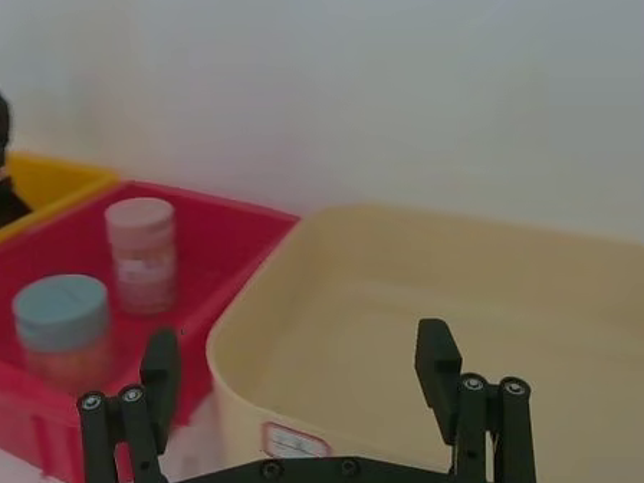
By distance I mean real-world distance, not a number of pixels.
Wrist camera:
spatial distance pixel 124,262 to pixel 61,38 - 9.3 in
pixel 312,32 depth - 16.6 in
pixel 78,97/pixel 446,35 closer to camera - pixel 446,35
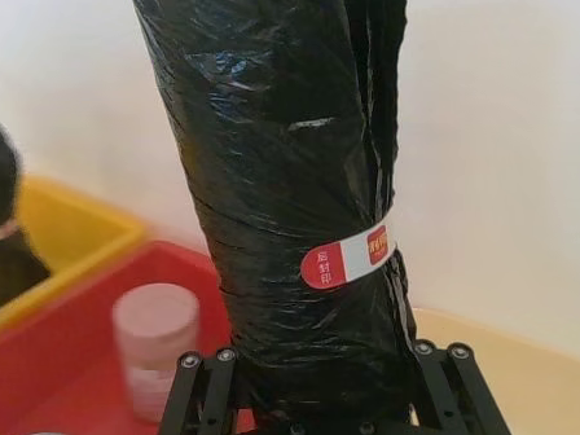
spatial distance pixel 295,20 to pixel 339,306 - 2.6 in
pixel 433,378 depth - 5.3 in
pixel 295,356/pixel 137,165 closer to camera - pixel 295,356
